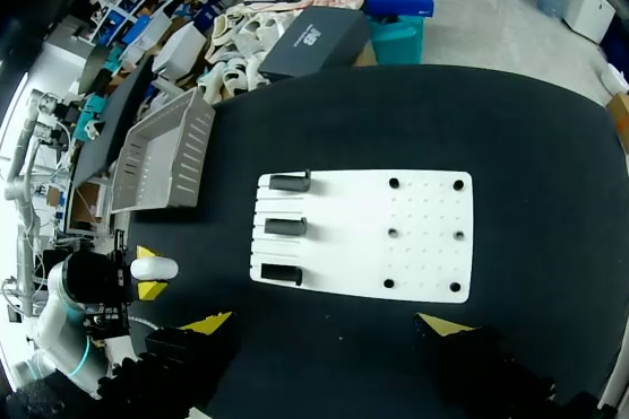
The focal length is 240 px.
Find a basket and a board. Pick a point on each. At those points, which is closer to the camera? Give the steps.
Basket: pixel (167, 149), depth ≈ 48.0 cm
Board: pixel (422, 234), depth ≈ 26.5 cm
Comparison: 26.5 < 48.0
Closer: board
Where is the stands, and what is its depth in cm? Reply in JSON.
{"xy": [285, 227], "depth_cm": 29.7}
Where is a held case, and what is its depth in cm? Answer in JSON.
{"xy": [153, 269], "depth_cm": 19.1}
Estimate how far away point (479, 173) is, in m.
0.253
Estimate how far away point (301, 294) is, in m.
0.319
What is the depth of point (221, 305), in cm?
36.6
